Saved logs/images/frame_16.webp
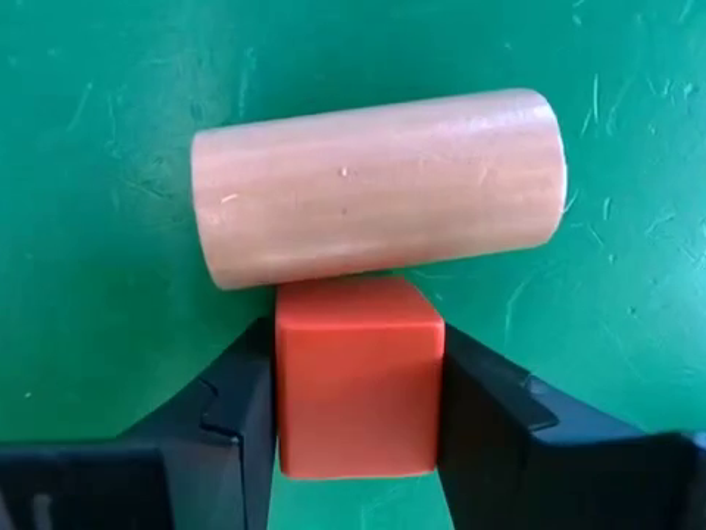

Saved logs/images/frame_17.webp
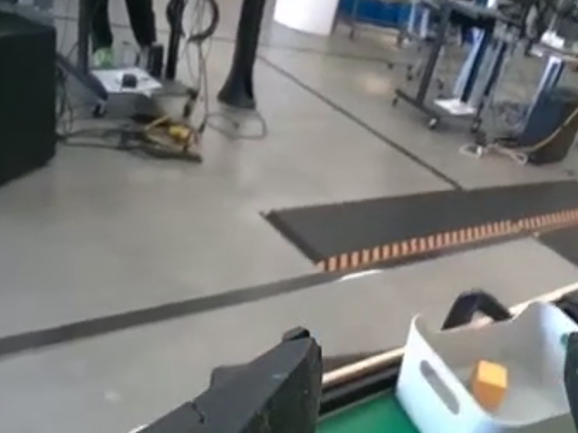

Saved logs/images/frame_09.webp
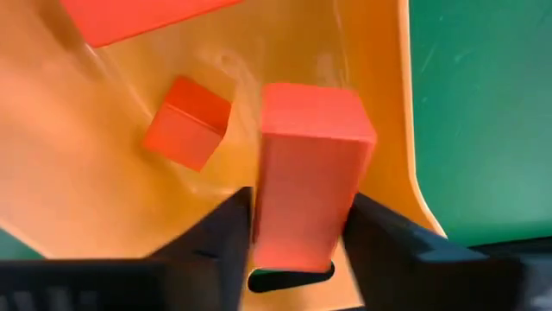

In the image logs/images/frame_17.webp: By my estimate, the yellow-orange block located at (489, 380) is 50.0 cm from the camera.
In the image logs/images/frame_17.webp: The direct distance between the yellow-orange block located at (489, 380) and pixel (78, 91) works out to 306.7 cm.
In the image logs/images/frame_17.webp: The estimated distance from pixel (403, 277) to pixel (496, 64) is 270.3 cm.
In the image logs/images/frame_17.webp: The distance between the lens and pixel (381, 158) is 343.2 cm.
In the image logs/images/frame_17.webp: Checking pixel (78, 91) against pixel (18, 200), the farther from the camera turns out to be pixel (78, 91).
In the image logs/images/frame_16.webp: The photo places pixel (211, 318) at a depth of 11.6 cm.
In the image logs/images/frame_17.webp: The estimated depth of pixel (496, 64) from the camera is 424.8 cm.
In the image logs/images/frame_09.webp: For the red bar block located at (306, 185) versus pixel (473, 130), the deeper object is pixel (473, 130).
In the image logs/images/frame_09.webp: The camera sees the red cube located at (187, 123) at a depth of 13.5 cm.
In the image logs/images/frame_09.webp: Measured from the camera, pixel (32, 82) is 11.3 cm away.
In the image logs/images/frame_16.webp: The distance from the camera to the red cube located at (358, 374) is 8.2 cm.
